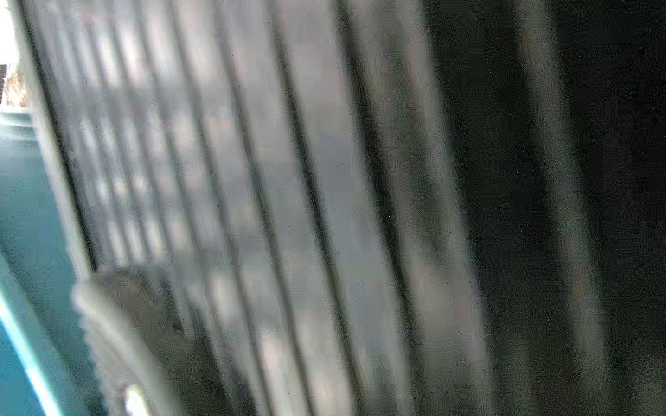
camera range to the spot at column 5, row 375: 192mm.
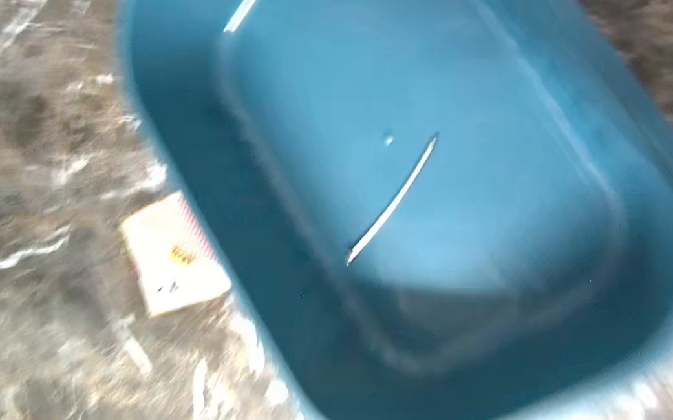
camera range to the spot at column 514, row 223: 201mm.
